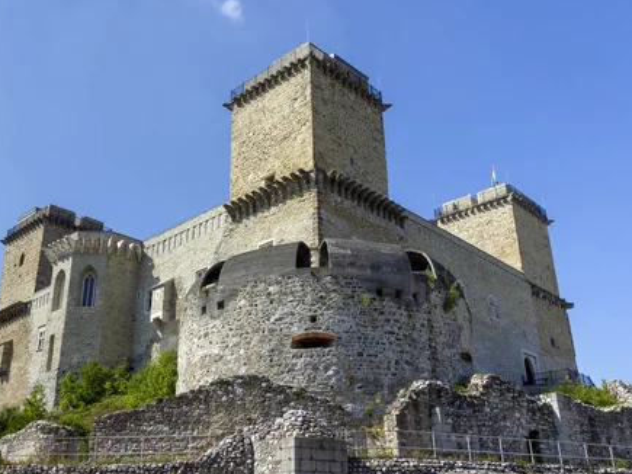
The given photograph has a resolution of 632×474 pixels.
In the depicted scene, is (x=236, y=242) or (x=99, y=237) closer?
(x=236, y=242)

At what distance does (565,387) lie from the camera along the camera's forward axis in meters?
27.8

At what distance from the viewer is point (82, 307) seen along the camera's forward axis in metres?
35.0

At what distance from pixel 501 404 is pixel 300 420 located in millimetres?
7192

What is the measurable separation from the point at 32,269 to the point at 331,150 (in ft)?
74.0

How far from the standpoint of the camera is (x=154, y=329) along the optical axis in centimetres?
3472

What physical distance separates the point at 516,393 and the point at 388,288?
4.49 m

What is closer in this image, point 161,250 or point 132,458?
point 132,458

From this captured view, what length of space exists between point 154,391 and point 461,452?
1436cm

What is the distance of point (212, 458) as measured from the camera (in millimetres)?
13901

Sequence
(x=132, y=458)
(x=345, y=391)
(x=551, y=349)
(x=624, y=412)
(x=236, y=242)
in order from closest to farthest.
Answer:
(x=132, y=458) → (x=345, y=391) → (x=624, y=412) → (x=236, y=242) → (x=551, y=349)

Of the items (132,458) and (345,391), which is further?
(345,391)

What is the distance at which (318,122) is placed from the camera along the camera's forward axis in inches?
1173

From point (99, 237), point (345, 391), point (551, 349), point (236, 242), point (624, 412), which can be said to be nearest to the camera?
point (345, 391)

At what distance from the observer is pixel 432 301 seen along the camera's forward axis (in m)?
21.6

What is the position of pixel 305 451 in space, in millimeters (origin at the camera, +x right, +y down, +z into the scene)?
(-188, 3847, 12885)

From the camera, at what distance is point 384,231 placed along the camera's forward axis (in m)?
30.8

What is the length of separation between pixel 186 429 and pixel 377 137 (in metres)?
19.3

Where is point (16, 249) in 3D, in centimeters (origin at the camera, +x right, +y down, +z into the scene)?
(-1933, 80, 4517)

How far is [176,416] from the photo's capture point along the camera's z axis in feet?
57.4

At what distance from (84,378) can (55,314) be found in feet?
15.8

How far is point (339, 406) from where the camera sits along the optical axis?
723 inches

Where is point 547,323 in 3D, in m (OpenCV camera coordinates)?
(14.22, 5.31, 44.62)
